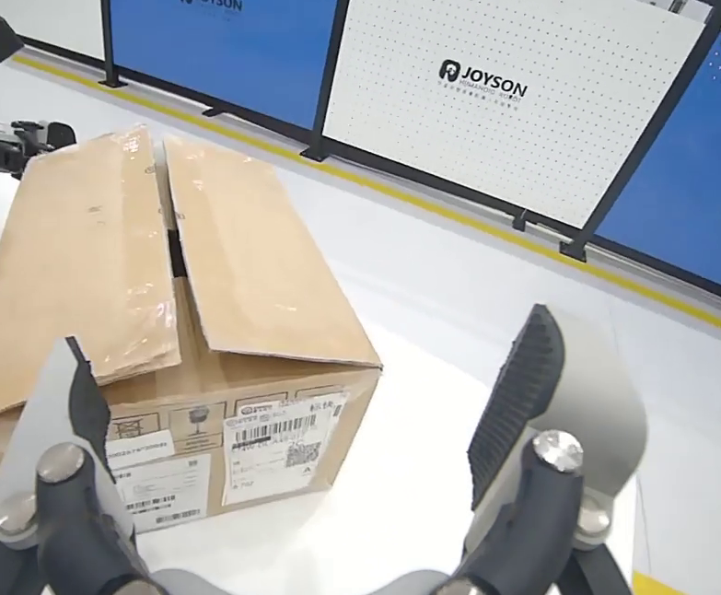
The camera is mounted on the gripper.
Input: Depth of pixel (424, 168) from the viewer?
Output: Estimated at 2.42m.
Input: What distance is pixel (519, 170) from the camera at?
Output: Somewhere near 2.28m.
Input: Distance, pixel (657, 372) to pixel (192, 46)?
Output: Somewhere around 2.67m.
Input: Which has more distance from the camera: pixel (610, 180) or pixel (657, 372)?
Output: That would be pixel (610, 180).
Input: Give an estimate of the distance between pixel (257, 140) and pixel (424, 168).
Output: I get 0.92m.
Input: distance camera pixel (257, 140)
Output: I'd estimate 2.35m.
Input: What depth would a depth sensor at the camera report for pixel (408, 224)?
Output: It's about 2.09m away.
